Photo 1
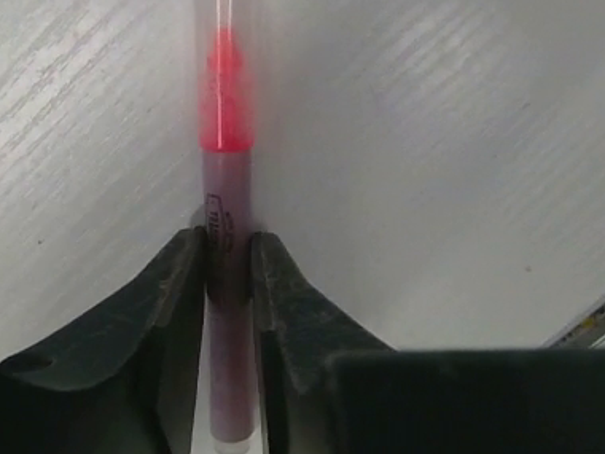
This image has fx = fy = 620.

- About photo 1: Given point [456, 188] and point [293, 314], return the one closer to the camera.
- Point [293, 314] is closest.
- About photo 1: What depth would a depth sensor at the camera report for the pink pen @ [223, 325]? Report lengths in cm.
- Maybe 14.8 cm.
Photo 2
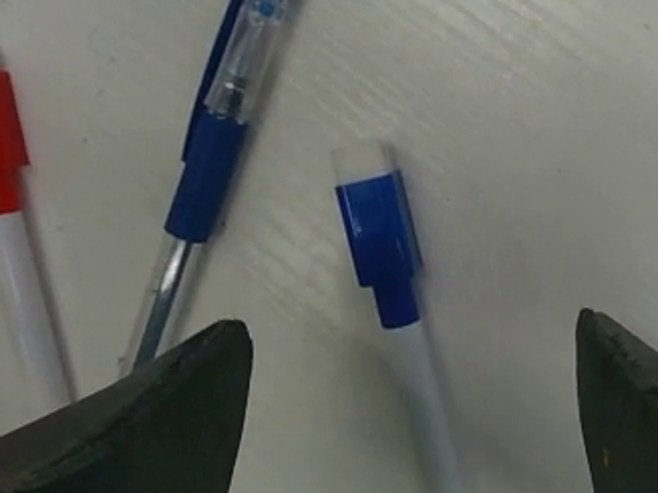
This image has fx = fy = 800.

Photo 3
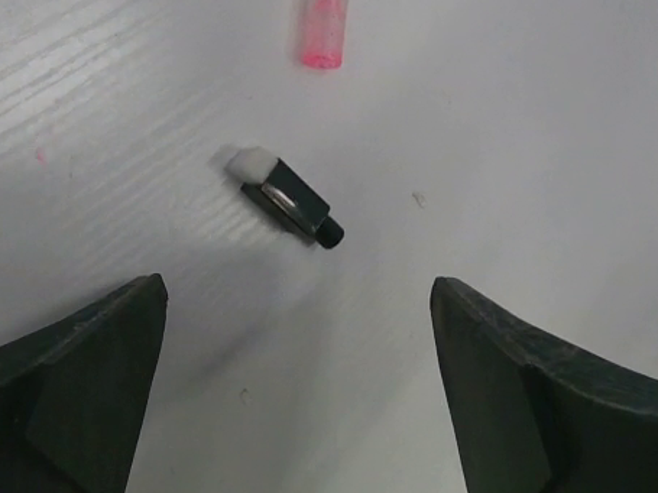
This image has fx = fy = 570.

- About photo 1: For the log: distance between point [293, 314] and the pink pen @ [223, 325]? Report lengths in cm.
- They're about 5.5 cm apart.
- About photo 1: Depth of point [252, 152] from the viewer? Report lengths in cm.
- The camera is 14.2 cm from point [252, 152].
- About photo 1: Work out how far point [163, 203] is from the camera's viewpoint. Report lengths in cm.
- About 14.5 cm.
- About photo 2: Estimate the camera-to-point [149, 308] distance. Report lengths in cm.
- Looks like 19.9 cm.
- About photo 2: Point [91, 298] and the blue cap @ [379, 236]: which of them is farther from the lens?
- point [91, 298]
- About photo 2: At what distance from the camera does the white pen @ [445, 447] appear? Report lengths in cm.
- The depth is 18.5 cm.
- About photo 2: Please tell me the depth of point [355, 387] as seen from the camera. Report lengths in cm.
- I'd say 19.0 cm.
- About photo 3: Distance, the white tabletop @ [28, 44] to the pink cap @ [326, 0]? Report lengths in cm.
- Around 8.6 cm, point to point.
